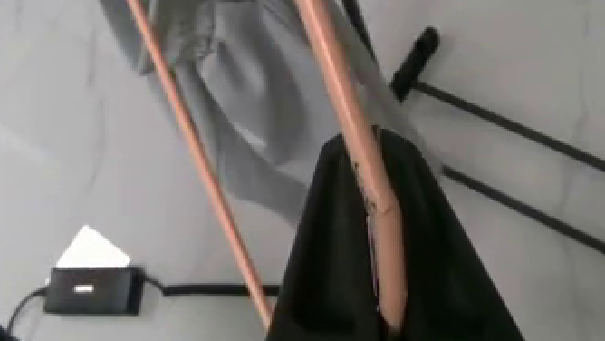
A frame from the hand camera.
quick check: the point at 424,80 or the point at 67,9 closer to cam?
point at 424,80
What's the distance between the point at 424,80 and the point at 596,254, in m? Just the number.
0.49
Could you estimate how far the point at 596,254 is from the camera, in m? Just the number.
1.03
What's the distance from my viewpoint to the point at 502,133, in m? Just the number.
1.16
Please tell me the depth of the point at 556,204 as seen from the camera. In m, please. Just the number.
1.08
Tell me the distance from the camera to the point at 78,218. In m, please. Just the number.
1.36
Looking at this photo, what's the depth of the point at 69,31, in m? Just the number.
1.60
